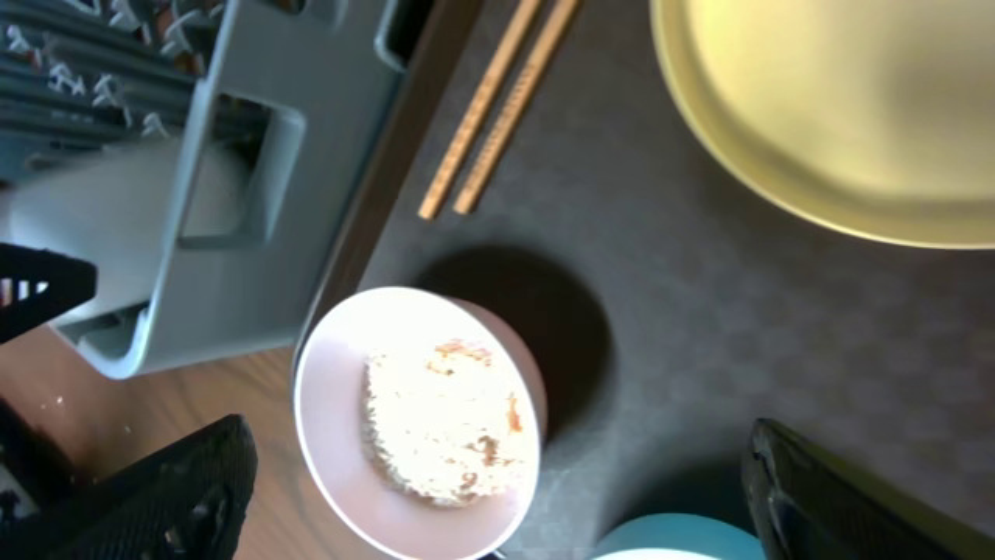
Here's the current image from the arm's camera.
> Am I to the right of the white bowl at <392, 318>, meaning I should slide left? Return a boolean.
True
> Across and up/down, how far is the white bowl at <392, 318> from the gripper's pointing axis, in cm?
Left 4.9 cm / down 4.7 cm
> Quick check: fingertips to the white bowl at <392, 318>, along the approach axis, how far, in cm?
Approximately 14.1 cm
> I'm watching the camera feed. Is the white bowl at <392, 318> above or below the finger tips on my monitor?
Above
